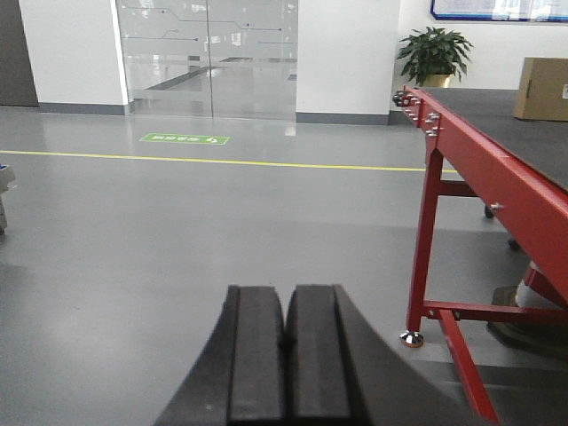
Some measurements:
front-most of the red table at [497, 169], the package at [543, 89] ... the red table
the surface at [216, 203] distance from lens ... 2.47 metres
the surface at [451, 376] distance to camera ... 1.33 metres
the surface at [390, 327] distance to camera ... 1.52 metres
